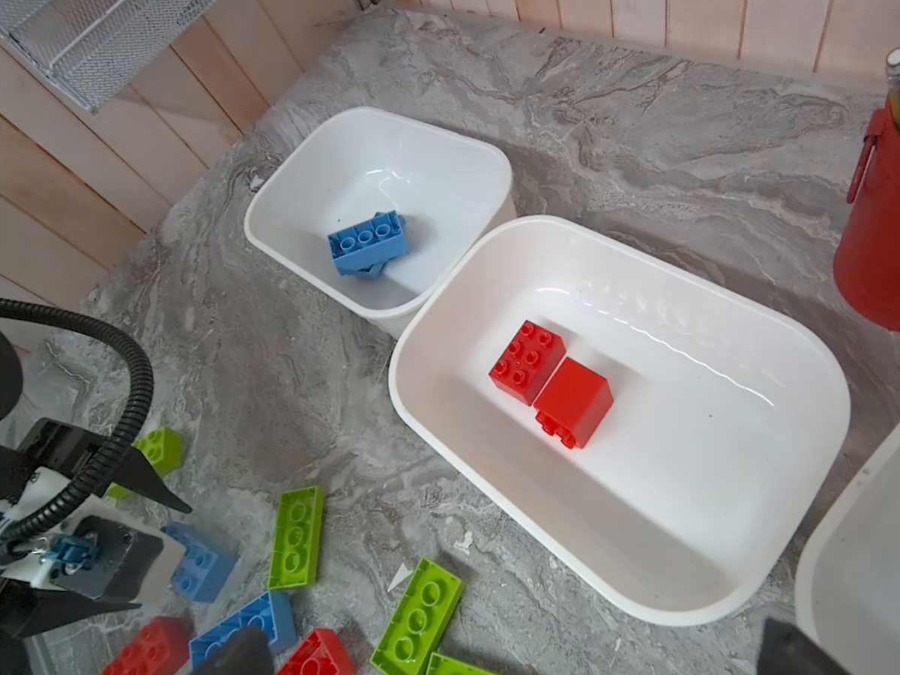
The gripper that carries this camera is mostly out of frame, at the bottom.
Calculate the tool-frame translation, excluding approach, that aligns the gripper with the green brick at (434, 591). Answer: 0.056 meters left, 0.170 meters down
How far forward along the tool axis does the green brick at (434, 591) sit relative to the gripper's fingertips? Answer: 0.162 meters
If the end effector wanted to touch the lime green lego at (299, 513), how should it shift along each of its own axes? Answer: 0.165 meters left, 0.167 meters down, 0.224 meters forward
